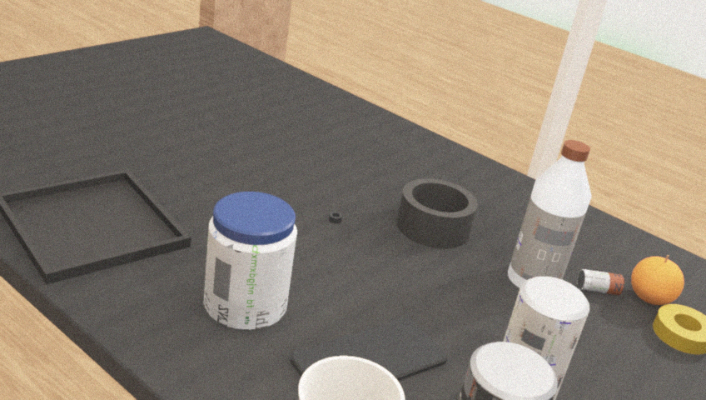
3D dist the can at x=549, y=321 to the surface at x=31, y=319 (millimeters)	1675
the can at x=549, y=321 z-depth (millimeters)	703
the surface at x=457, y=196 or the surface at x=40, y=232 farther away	surface at x=457, y=196
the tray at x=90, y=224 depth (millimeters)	919
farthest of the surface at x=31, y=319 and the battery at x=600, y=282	surface at x=31, y=319
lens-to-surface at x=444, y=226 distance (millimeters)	979
